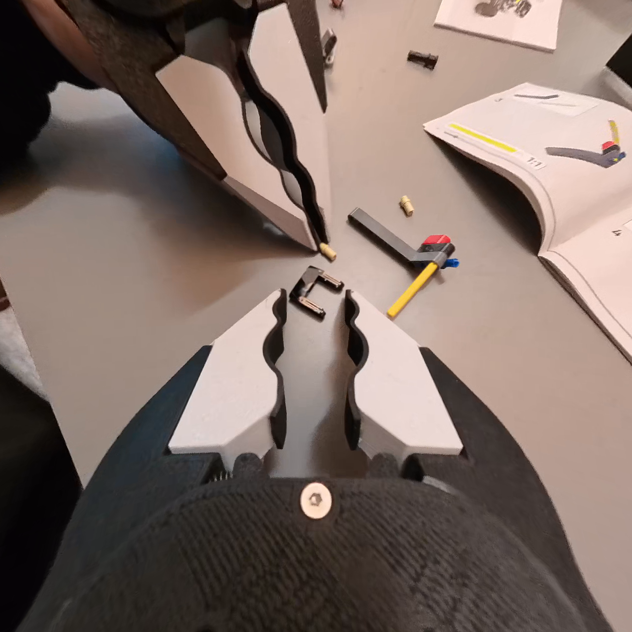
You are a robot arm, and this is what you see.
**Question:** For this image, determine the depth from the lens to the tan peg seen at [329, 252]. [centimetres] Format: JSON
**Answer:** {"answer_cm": 16.3}

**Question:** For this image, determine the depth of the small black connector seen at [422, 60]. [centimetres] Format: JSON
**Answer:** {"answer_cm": 21.8}

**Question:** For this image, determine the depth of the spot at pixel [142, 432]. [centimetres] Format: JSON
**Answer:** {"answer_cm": 6.5}

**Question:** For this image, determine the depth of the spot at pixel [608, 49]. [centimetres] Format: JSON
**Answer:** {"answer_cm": 23.0}

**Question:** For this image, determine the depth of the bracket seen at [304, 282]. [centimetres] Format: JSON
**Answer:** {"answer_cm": 15.5}

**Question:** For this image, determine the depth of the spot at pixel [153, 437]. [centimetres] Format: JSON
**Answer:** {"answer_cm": 6.4}

